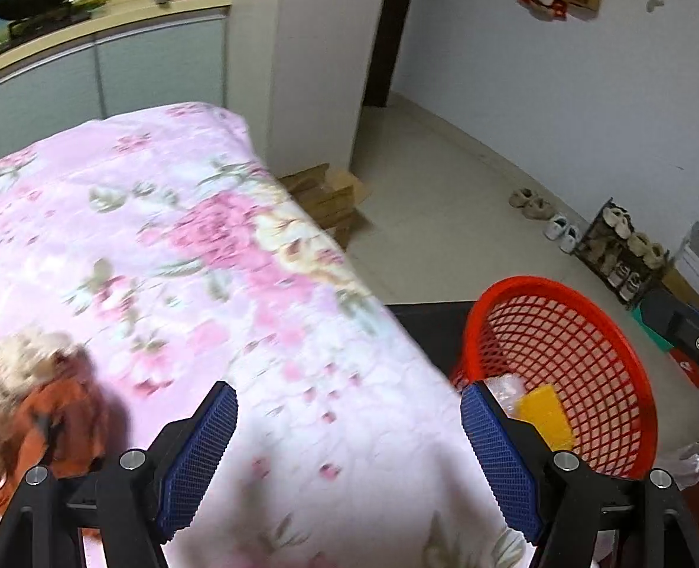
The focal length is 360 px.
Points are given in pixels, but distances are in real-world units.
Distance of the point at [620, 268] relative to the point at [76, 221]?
180.8 centimeters

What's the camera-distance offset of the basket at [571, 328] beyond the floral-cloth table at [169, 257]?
9.7 centimeters

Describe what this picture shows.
A two-fingered gripper reaches over a surface covered in pink floral cloth, with a red plastic basket beside it and shoes on and near a small rack by the wall in the background.

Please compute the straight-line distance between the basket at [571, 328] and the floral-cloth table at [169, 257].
35.6 centimeters

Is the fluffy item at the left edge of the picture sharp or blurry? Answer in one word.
Blurry

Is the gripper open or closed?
The gripper is open, with a wide gap between its two fingers.

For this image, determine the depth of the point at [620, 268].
131.9 centimeters

